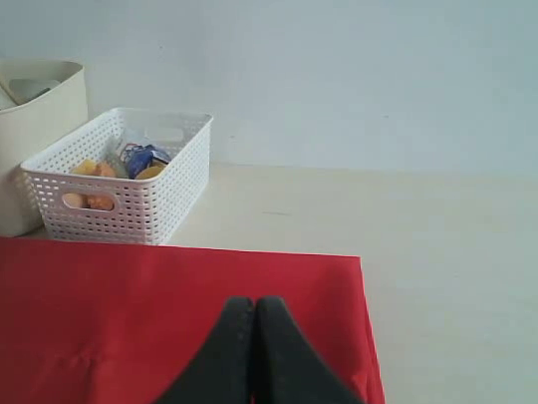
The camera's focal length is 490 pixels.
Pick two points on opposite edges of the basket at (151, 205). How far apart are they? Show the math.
Physical size: about 22.2 cm
Opposite edges: (24, 170), (207, 180)
Apparent size = sqrt((207 - 24)^2 + (180 - 170)^2) = 183 px
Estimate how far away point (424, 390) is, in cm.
35.7
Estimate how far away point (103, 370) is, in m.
0.361
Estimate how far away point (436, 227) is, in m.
0.557
